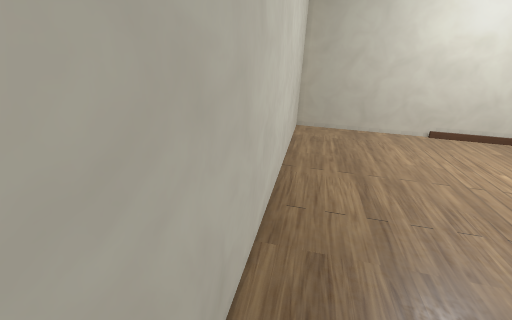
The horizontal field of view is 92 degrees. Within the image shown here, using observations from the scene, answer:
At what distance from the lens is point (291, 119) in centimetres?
305.5

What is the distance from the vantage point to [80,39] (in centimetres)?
25.7

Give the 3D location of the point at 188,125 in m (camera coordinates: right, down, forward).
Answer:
(-0.138, -0.071, 0.505)

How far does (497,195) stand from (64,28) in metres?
2.95

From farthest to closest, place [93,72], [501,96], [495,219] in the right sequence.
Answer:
1. [501,96]
2. [495,219]
3. [93,72]

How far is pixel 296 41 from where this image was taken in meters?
2.48

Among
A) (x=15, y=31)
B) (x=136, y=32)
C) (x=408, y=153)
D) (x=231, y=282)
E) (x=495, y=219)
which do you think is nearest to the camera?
(x=15, y=31)

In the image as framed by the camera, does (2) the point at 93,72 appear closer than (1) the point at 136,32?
Yes

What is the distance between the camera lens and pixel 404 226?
5.406ft

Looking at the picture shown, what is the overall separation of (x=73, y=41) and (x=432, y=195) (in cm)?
249.2

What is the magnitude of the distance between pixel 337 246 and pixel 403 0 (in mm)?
3503

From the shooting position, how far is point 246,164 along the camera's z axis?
1.04m

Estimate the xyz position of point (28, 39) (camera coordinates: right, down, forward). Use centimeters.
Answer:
(-19.5, -10.3, 21.1)

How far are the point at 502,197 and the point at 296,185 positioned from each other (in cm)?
172.9

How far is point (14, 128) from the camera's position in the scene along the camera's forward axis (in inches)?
8.23

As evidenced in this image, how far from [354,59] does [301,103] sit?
98.5cm

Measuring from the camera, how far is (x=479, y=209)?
188.3 cm

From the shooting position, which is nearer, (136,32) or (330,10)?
(136,32)

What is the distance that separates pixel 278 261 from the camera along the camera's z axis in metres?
1.32

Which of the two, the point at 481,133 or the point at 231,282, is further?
the point at 481,133

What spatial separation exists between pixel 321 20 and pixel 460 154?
256.3cm

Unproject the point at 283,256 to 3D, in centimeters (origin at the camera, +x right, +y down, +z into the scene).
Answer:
(15.1, 53.0, 135.3)

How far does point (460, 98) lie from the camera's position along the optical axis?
349.8 cm
